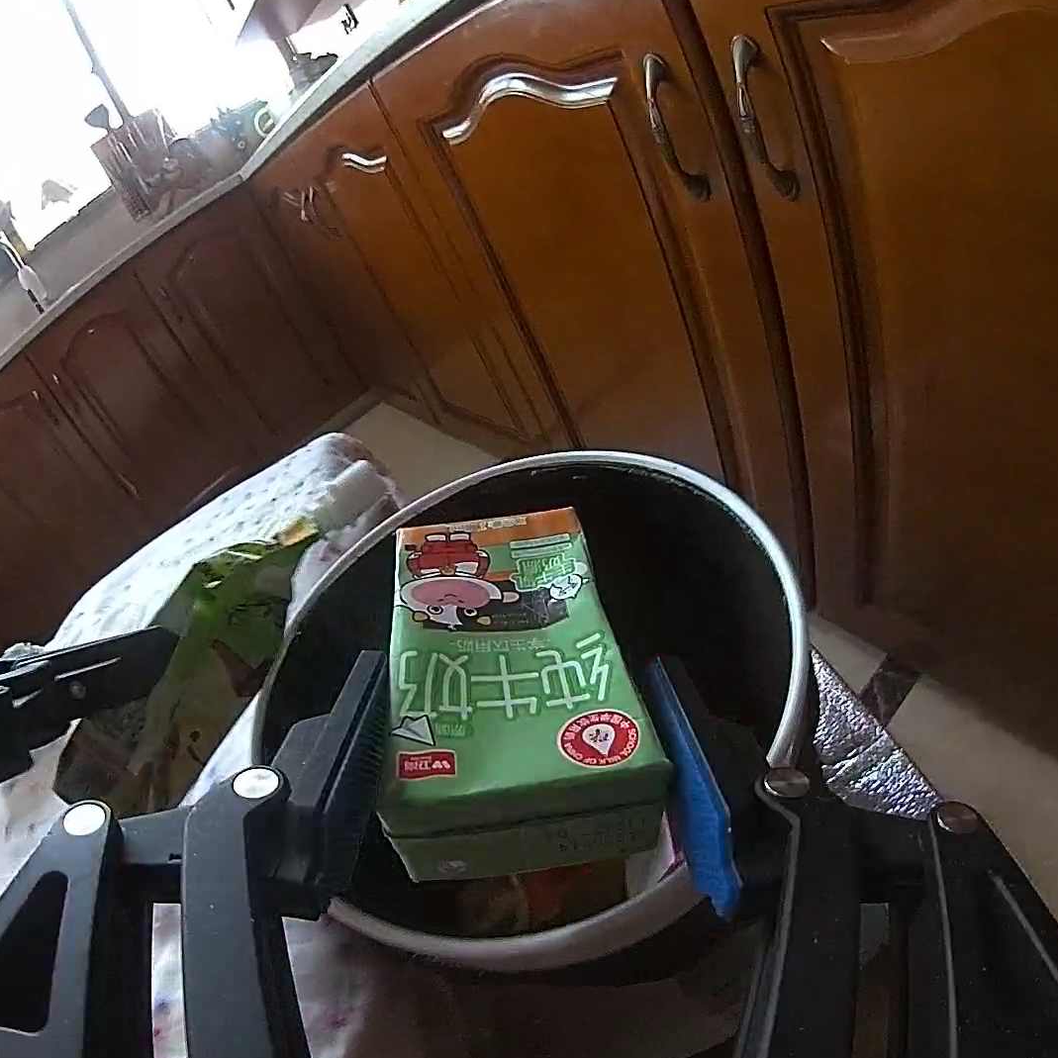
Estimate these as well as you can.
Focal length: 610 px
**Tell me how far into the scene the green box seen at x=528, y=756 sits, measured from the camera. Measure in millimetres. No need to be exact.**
96 mm, roughly.

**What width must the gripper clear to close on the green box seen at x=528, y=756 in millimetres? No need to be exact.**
It measures about 44 mm.

